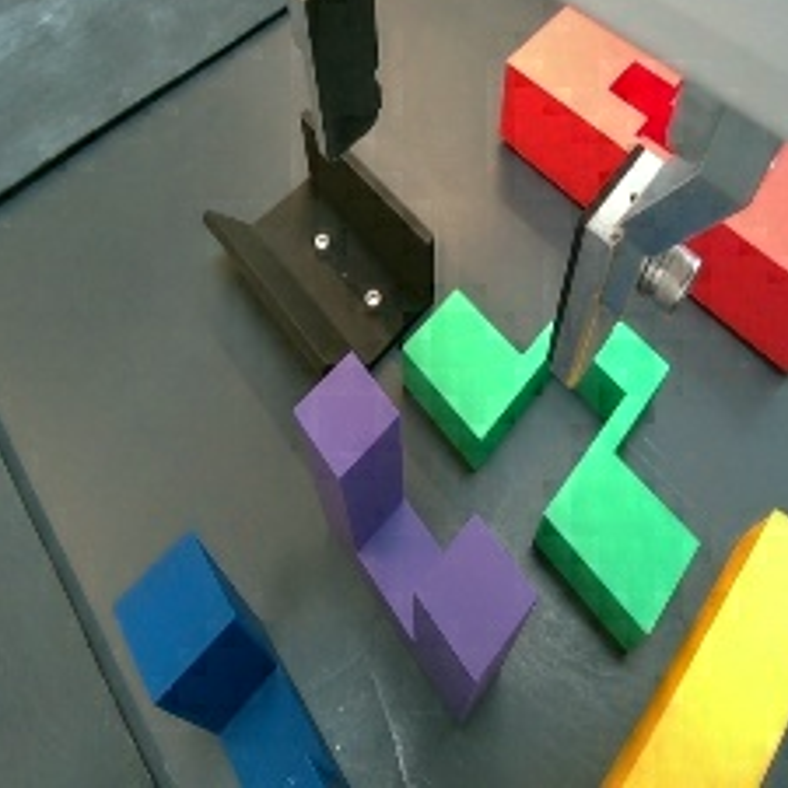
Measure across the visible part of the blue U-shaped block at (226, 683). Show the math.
Physical span ~ 4.1 cm
Endpoints: (177, 713), (273, 656)
Span in the image = sqrt((273 - 177)**2 + (713 - 656)**2) = 112 px
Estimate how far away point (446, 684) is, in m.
0.225
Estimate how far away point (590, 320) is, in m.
0.121
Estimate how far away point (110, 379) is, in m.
0.334
